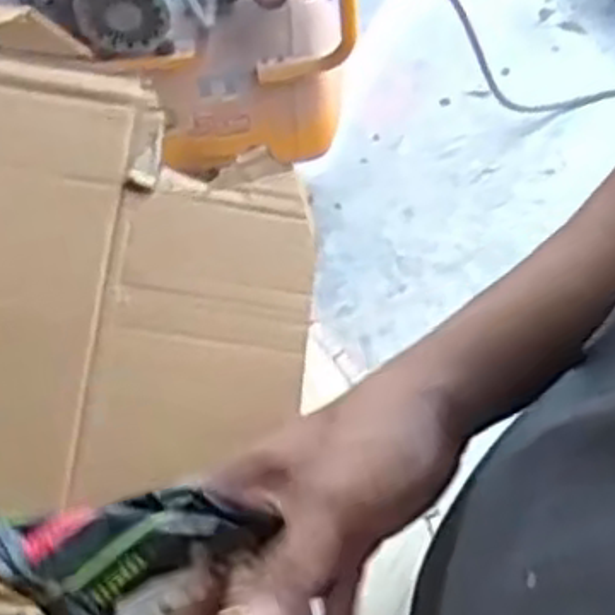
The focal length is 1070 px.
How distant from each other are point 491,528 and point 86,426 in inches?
11.06

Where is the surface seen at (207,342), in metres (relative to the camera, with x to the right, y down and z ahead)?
(-0.059, 0.021, 0.631)

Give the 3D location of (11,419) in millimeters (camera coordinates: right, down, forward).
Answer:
(-164, 62, 589)

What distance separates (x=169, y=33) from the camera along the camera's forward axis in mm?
1486

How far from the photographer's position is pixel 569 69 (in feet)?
6.569

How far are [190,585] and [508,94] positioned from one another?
1.651 metres

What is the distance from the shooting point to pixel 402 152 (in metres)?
1.885

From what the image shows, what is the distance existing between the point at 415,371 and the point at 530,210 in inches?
55.41

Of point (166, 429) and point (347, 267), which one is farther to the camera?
point (347, 267)

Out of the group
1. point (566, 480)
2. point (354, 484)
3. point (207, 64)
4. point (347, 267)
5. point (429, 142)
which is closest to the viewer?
point (566, 480)

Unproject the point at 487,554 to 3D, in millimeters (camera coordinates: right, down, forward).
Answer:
(65, 89, 388)

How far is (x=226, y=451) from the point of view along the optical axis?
60.8cm

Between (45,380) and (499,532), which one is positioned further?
(45,380)

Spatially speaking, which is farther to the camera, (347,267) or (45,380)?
(347,267)

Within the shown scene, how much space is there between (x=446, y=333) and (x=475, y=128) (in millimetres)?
1509

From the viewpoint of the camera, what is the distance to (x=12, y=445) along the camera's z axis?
585 mm

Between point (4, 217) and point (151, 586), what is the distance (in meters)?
0.271

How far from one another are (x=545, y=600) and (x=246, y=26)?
133.8 centimetres

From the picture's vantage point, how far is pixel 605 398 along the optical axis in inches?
13.74

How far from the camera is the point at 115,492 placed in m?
0.593

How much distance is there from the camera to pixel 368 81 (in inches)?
77.07

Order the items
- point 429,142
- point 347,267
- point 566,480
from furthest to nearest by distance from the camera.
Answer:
point 429,142
point 347,267
point 566,480

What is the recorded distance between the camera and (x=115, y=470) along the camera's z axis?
59.6 cm
